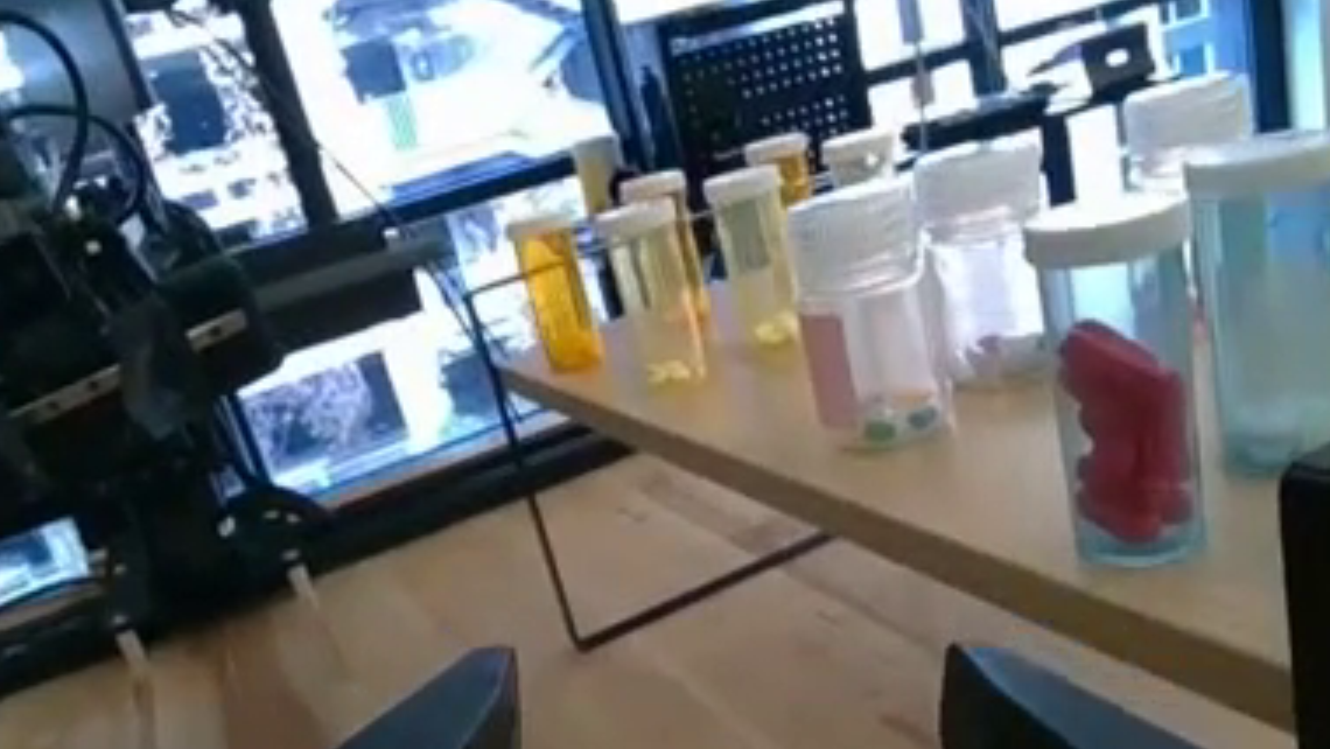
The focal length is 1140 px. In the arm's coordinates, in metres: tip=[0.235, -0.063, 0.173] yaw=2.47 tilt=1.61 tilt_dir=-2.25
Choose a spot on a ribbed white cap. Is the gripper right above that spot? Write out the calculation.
Ribbed white cap: pixel (848, 225)
Spot straight below the gripper: below the picture
Offset right in the picture ≈ 0.044 m
Offset up in the picture ≈ 0.181 m
Picture right, in the arm's axes = (cos(yaw), sin(yaw)) = (cos(2.47), sin(2.47)) = (-0.783, 0.622)
Picture up, in the arm's axes = (-sin(yaw), cos(yaw)) = (-0.622, -0.783)
Move = offset right × picture right + offset up × picture up = 0.044 × (-0.783, 0.622) + 0.181 × (-0.622, -0.783) = (-0.147, -0.114) m
Goal = tip + move = (0.235, -0.063) + (-0.147, -0.114) = (0.088, -0.177) m
Length of the move = √((-0.147)² + (-0.114)²) = 0.186 m
Lined up (within 0.02 m)? 0.186 ≥ 0.02, so no
